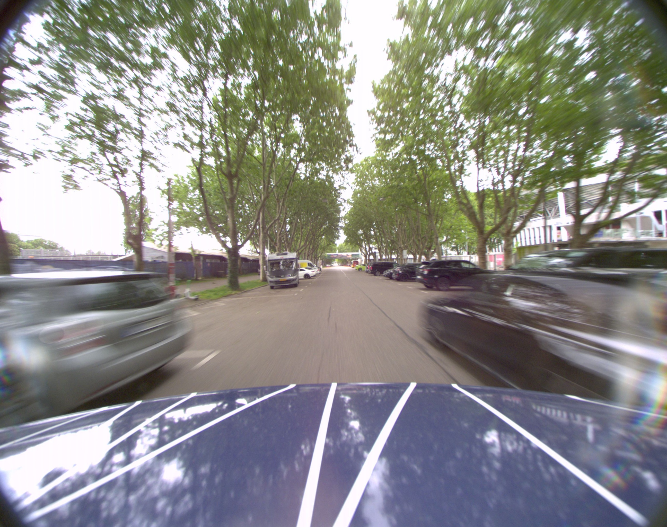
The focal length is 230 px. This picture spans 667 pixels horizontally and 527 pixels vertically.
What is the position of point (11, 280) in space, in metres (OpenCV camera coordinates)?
(-14.19, 0.62, 10.28)

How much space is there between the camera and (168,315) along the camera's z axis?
3389 mm

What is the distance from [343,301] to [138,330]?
841cm

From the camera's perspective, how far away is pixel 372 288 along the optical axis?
15.9 meters

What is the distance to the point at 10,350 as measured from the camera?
2075 mm

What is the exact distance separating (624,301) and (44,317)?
502 cm

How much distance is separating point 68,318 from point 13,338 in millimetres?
388

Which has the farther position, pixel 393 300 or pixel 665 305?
pixel 393 300

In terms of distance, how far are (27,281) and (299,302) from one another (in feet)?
46.0

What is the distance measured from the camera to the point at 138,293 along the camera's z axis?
313 cm

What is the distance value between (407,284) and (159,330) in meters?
17.3

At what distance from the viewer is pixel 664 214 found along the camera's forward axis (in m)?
54.4

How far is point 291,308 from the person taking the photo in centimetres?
931

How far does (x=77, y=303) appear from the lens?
2.44 m

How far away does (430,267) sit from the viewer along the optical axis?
13.3 meters

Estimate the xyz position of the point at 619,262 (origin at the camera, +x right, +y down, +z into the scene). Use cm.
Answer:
(694, -10, 571)

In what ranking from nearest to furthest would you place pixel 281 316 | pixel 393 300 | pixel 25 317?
pixel 25 317, pixel 281 316, pixel 393 300

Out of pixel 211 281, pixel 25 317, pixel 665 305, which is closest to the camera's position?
pixel 665 305

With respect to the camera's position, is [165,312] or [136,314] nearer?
[136,314]

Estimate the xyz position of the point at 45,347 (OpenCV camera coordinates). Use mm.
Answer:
(-2628, 741, 2131)

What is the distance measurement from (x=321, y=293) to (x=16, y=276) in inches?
551

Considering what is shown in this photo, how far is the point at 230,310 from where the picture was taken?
9.80 m

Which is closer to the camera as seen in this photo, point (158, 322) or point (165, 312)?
point (158, 322)
